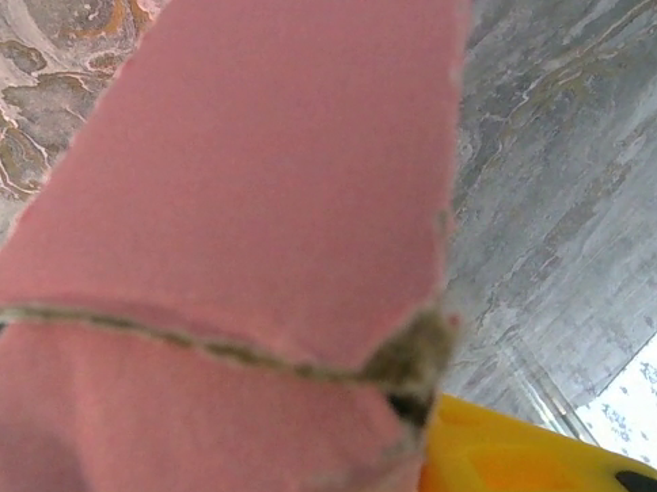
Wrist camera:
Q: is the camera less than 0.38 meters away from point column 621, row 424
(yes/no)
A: no
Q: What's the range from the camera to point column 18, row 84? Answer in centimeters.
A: Somewhere near 12 centimeters.
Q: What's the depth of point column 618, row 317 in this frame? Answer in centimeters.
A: Around 47 centimeters.
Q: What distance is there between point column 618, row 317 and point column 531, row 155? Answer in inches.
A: About 12 inches.
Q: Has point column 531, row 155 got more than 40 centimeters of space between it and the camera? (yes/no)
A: no
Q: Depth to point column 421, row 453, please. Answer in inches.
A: The camera is 3 inches from point column 421, row 453.
